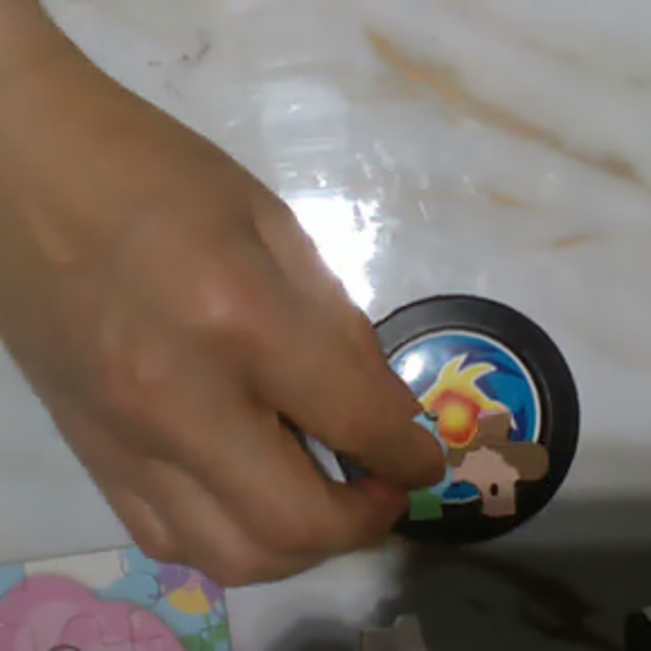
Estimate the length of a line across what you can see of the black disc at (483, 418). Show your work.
True size ≈ 7.0 cm
Endpoints: (471, 298), (495, 538)
Size in pixels = √((495 − 471)² + (538 − 298)²) = 241 px
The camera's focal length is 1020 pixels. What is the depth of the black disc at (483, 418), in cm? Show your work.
Depth = focal length × true size ÷ size in pixels = 1020 × 7.0 ÷ 241 = 29.6 cm
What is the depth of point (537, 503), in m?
0.296
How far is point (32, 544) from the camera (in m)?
0.326
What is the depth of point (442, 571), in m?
0.326
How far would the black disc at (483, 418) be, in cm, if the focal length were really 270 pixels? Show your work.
Depth = focal length × true size ÷ size in pixels = 270 × 7.0 ÷ 241 = 7.8 cm
